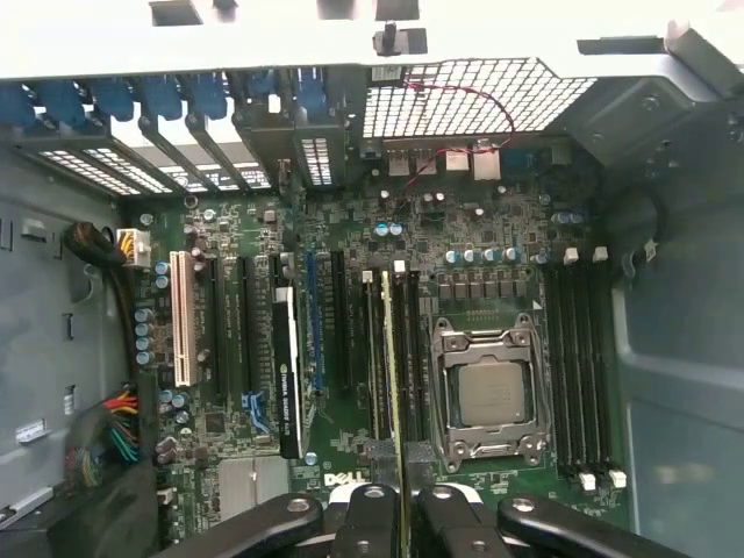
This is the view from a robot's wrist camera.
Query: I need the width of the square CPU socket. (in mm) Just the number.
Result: 43
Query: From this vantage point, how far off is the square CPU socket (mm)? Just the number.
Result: 303
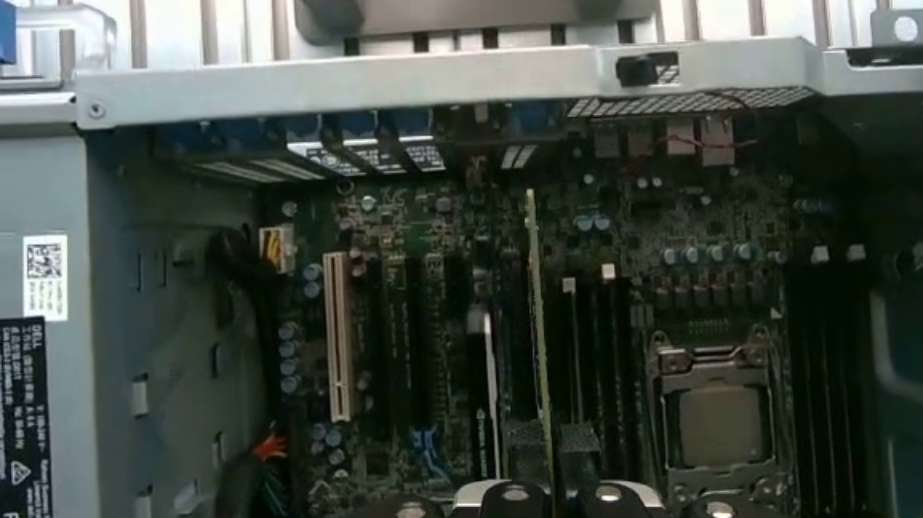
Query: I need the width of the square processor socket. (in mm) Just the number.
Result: 47
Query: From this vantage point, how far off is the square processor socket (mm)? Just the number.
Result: 336
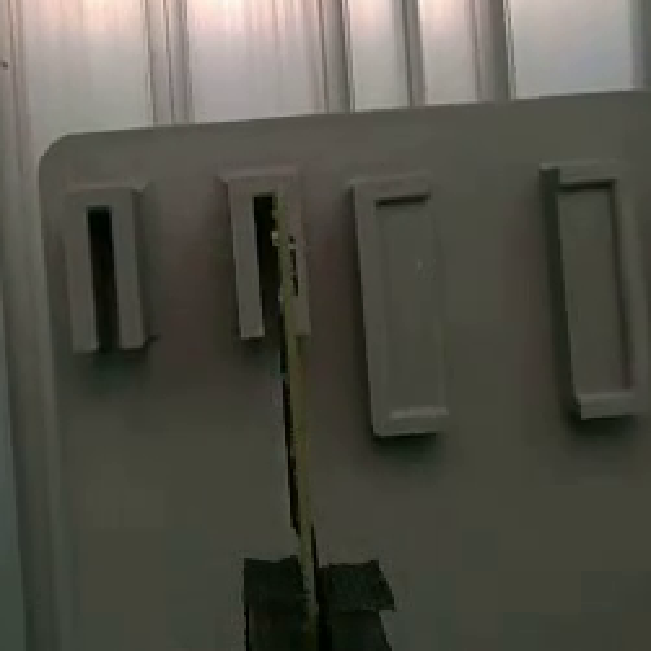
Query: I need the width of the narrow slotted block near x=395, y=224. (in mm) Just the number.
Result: 19
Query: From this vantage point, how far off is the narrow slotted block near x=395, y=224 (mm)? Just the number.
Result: 236
